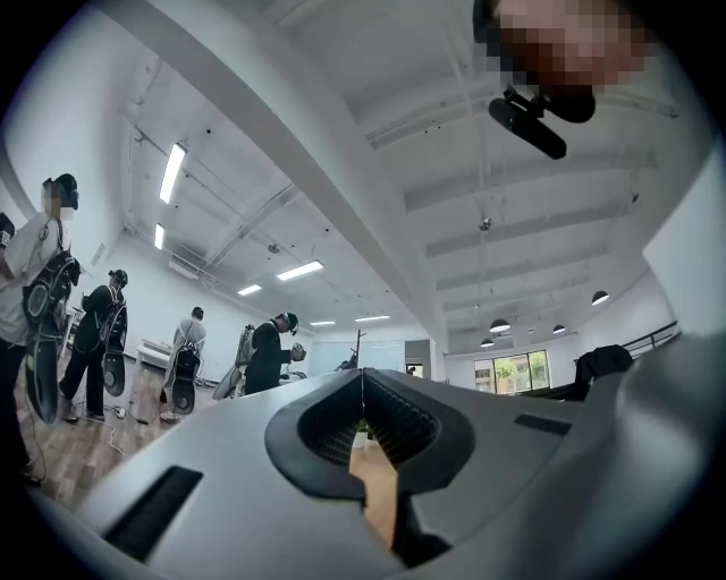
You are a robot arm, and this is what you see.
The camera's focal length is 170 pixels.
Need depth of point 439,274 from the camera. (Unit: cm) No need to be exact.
~411 centimeters
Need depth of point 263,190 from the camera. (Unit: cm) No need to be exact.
~202 centimeters
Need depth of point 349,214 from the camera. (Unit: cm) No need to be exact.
~101 centimeters
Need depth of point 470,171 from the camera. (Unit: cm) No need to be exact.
~177 centimeters
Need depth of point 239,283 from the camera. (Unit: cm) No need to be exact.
~487 centimeters
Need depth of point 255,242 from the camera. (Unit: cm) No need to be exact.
~325 centimeters
